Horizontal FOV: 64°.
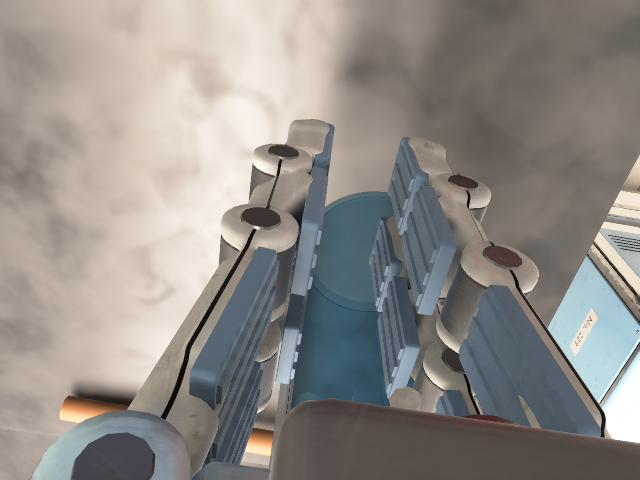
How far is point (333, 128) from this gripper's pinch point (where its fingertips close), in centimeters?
3.1

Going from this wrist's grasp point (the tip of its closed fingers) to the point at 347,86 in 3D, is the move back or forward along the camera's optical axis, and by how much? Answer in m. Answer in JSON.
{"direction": "forward", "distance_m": 0.073}

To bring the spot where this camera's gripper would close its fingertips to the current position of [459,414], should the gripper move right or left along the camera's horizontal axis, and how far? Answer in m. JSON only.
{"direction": "right", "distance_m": 0.018}

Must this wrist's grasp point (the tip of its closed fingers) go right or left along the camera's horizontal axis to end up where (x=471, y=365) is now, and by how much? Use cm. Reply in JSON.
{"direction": "right", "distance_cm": 1.8}

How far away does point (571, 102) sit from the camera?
0.729 feet

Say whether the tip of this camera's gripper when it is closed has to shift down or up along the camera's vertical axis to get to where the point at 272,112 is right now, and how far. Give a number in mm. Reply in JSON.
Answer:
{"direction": "up", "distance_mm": 55}

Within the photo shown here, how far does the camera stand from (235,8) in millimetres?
208

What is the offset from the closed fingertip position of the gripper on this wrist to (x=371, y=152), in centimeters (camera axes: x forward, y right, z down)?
(8.9, 1.4, -3.8)

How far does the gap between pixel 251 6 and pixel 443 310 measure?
0.521 ft

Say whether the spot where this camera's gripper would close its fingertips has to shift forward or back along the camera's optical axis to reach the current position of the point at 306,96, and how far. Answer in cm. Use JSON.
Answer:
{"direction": "forward", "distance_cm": 7.6}

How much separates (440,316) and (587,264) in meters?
0.856

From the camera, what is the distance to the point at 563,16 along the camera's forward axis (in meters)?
0.205

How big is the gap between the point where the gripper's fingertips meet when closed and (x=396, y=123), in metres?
0.098

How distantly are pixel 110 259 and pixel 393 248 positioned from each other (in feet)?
0.607

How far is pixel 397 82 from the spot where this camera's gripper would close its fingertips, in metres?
0.100

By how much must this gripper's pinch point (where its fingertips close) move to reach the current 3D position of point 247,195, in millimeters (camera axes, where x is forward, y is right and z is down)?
(104, -46, -19)

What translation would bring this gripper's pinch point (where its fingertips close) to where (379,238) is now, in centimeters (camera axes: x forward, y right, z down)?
(1.5, 0.9, 0.3)

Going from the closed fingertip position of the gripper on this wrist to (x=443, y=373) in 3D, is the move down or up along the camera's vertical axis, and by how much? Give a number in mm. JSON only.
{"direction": "down", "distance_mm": 32}

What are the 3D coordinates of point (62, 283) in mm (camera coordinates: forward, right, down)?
(287, -146, 25)

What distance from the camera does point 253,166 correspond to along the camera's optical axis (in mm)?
125
